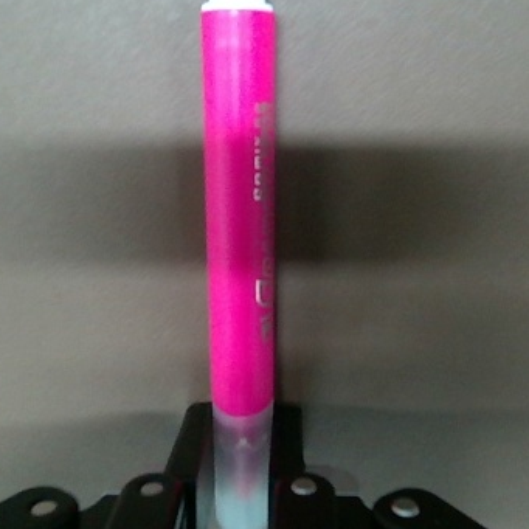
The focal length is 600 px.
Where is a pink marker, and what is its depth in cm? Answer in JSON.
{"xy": [238, 16], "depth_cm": 11.1}
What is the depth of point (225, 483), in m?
0.14
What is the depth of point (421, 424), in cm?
15.5
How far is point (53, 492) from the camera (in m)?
0.12
